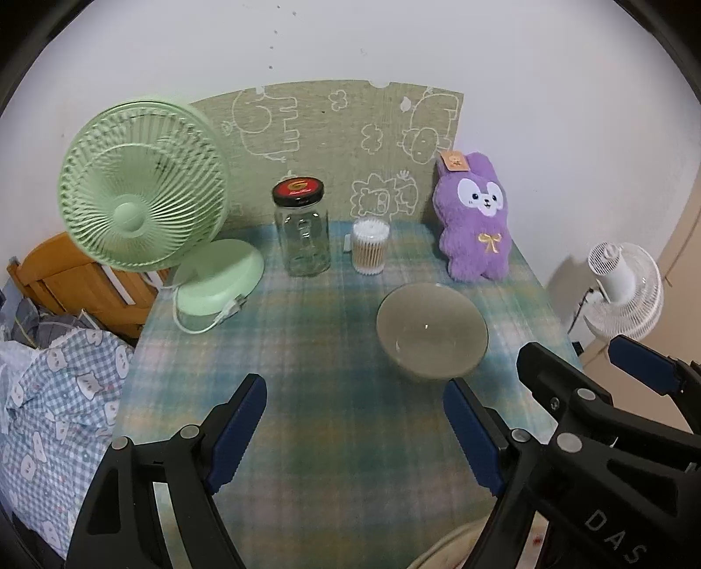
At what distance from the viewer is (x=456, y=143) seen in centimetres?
38.3

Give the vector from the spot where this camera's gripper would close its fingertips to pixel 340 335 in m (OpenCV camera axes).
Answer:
(-0.017, 0.004, 0.224)

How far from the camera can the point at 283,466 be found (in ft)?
0.797

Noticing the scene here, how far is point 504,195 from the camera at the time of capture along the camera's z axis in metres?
0.385

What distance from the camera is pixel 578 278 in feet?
2.189

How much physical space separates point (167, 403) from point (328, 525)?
0.816 ft

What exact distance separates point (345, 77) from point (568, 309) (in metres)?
1.030

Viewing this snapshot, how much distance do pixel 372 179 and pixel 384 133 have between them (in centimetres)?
9.0

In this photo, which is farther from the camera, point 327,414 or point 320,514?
point 327,414

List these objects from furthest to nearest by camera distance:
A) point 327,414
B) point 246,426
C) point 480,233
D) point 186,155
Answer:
point 480,233 → point 327,414 → point 186,155 → point 246,426

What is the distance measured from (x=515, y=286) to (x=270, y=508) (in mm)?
493

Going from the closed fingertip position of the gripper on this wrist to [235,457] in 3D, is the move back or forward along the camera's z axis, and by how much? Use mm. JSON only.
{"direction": "back", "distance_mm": 56}

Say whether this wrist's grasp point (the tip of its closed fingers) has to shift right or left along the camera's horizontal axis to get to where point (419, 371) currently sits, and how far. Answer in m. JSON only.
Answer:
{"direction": "right", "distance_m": 0.063}

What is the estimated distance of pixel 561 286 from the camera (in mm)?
697

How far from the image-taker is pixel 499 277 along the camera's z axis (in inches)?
16.34

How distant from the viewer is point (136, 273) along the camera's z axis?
501mm

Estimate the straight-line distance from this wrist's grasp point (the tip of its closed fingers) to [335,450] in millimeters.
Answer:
175

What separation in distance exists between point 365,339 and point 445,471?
19.4cm

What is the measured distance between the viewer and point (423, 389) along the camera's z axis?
30.4cm

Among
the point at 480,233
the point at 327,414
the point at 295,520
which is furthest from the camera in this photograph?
the point at 480,233

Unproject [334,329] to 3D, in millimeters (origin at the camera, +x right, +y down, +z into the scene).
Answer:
(-25, 32, 359)

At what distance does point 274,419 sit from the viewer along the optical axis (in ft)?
0.909

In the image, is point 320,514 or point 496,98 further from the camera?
point 496,98

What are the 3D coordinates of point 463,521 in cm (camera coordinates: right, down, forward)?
(11.6, 22.8, 19.9)

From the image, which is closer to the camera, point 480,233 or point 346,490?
point 346,490

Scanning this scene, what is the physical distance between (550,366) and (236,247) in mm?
475

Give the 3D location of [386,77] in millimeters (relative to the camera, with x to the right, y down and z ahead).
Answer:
(49, -345, 295)
